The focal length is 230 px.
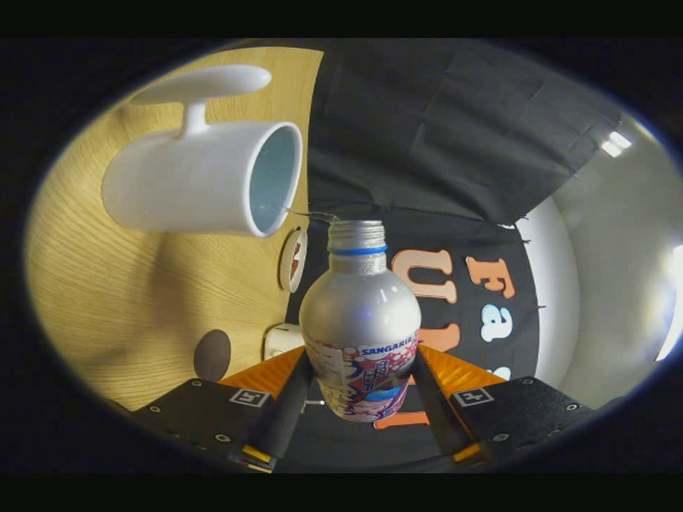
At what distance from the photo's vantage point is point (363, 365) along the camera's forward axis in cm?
9.9

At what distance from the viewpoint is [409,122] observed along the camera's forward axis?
24.03 inches

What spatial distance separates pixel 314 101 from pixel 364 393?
2.601ft

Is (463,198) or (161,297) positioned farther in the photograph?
(463,198)

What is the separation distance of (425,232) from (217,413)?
1.036m

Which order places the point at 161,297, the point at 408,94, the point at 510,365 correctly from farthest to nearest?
the point at 510,365 > the point at 408,94 > the point at 161,297

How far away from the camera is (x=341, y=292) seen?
0.103m

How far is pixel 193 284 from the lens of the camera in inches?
9.04

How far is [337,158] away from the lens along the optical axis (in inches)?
31.15

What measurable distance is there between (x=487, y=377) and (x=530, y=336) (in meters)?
1.157

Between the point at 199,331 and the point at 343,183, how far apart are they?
32.43 inches

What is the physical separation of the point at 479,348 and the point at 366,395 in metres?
0.943

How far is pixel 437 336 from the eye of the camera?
0.806m

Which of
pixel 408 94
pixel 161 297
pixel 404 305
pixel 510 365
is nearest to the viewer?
pixel 404 305

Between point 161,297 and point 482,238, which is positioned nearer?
point 161,297

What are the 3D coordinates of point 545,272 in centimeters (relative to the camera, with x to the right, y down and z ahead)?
(129.7, 10.0, 106.3)

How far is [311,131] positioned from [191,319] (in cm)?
73.7

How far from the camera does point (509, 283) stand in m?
0.898

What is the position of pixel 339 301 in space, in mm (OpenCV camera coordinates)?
(-1, 23, 101)

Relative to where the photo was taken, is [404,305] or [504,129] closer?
[404,305]

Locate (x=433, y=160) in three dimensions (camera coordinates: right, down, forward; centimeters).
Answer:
(32.9, -40.7, 73.9)

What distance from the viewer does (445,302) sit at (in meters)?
0.864

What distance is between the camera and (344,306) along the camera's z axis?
0.325ft
